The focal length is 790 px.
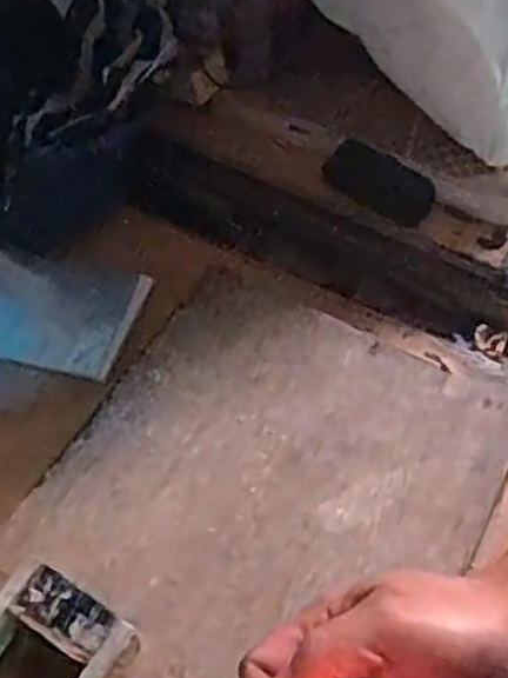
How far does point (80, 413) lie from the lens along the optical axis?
2.254ft

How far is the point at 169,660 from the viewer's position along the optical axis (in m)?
0.542

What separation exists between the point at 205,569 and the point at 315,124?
1.507 ft

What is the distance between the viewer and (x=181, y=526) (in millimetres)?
583

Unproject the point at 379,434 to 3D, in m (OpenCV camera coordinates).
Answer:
(0.096, 0.071, 0.610)

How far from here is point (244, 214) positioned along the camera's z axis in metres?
0.821

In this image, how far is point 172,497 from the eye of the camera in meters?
0.596

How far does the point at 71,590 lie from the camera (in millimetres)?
530

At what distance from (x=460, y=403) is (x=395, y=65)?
0.336 metres

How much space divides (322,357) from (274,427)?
2.83 inches

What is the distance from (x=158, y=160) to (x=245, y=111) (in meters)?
0.108

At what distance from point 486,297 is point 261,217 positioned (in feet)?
0.794

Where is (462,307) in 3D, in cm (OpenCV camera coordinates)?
(19.6, -3.0, 73.7)

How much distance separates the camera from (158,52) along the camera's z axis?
75.0 cm

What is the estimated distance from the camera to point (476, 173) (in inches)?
30.12

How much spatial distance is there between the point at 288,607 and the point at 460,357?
268 millimetres

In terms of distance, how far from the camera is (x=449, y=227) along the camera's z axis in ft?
2.413

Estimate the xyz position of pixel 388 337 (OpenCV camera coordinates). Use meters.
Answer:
(0.119, -0.003, 0.696)
